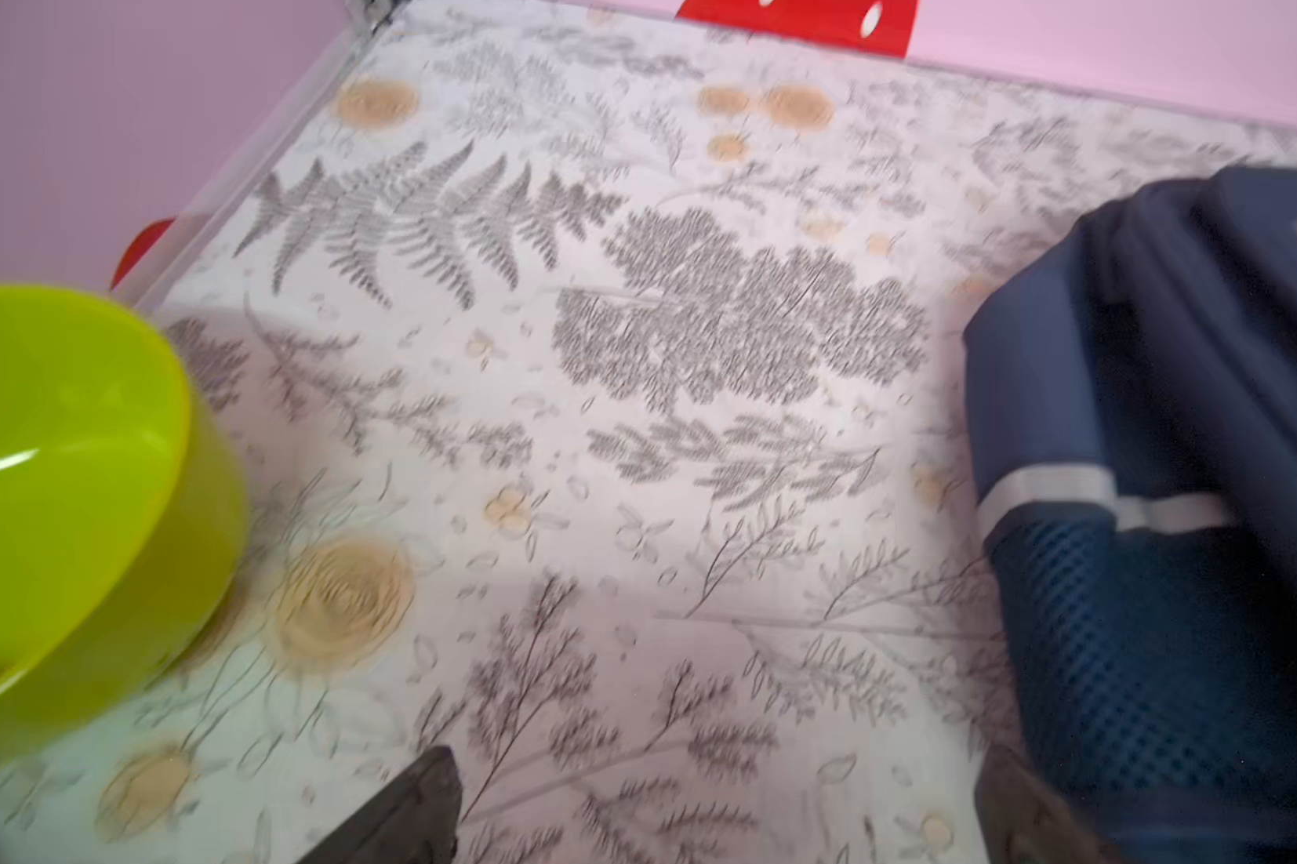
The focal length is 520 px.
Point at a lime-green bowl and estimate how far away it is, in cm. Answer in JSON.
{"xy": [119, 496], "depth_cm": 16.1}
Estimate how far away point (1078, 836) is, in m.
0.07
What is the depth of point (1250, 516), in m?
0.12
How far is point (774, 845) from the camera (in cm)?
13.4
